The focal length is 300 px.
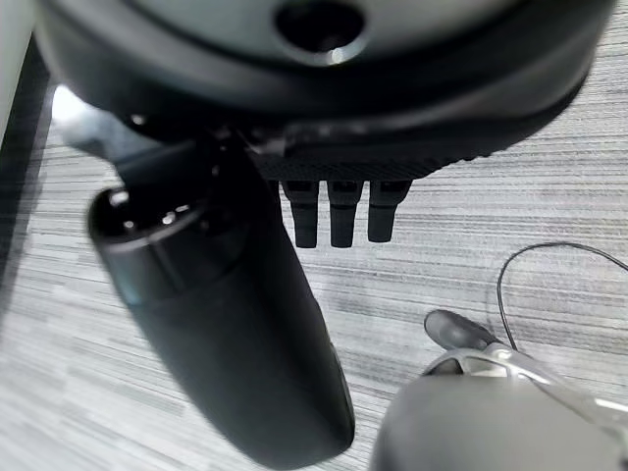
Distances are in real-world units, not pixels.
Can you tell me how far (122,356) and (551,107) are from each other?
1.104 metres

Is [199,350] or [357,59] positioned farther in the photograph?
[199,350]

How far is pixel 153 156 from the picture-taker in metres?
0.072

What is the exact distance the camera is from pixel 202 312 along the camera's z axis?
0.283ft

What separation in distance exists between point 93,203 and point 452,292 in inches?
24.50

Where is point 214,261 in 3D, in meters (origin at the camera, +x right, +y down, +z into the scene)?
(-0.027, 0.004, 0.081)

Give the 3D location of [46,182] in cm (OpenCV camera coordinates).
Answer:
(-100.5, -24.0, 111.2)

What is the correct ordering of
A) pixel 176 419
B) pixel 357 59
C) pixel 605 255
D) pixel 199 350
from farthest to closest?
pixel 176 419
pixel 605 255
pixel 199 350
pixel 357 59

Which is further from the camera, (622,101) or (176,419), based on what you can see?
(176,419)

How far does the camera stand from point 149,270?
77 mm

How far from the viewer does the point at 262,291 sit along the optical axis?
0.299ft

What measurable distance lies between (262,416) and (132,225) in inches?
3.18

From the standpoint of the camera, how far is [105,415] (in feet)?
2.941

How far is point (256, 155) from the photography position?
81 mm

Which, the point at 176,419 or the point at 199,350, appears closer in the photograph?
the point at 199,350

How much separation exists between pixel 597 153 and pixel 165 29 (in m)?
0.748

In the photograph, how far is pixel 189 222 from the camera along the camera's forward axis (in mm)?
75

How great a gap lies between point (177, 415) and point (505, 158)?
1012mm

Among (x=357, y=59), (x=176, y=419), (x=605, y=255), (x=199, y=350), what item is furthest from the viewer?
(x=176, y=419)

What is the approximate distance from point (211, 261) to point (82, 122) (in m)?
0.043

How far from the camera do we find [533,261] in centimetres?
55.8

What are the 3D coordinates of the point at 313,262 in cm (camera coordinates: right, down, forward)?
(0.0, 4.0, 69.9)

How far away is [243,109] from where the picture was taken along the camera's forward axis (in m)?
0.067
